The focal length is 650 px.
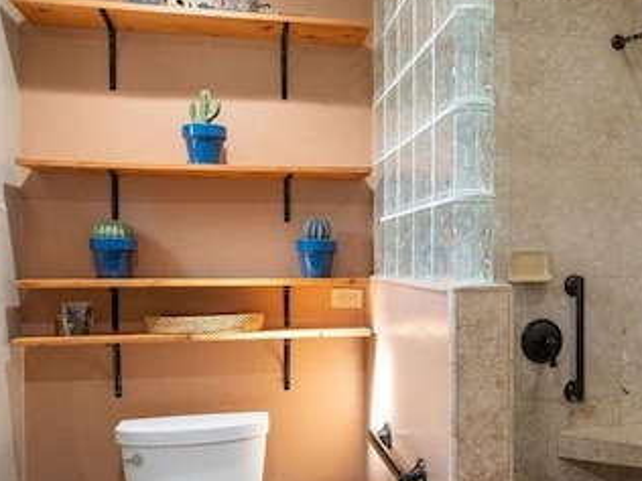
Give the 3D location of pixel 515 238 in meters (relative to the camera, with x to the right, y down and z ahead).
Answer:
(0.75, -0.01, 2.42)

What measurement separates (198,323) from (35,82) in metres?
1.01

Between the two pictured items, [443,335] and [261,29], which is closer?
[443,335]

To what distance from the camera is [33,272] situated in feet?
7.92

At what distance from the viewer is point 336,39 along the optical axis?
244 cm

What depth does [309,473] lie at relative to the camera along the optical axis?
2.43 meters

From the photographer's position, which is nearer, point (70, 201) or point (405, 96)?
point (405, 96)

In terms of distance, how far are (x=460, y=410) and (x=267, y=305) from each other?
3.98ft

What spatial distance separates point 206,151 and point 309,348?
2.60 feet

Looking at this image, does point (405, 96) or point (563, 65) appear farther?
point (563, 65)

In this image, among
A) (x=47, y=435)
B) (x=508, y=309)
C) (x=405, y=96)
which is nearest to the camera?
(x=508, y=309)

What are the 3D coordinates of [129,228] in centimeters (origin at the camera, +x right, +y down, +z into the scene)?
(-63, -4, 233)

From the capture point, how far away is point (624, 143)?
8.07 feet

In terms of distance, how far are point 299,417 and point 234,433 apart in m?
0.35

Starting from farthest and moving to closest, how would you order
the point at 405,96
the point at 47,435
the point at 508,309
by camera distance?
the point at 47,435
the point at 405,96
the point at 508,309

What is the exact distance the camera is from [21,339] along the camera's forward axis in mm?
2201

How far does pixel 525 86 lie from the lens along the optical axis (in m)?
2.45

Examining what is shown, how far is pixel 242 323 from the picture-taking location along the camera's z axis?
7.49ft

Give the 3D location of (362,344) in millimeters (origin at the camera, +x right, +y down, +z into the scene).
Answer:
(164, 395, 2458)

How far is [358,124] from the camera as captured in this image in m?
2.52

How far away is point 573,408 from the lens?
240 cm

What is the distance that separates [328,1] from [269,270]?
1.04 metres

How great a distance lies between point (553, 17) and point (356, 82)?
0.81 m
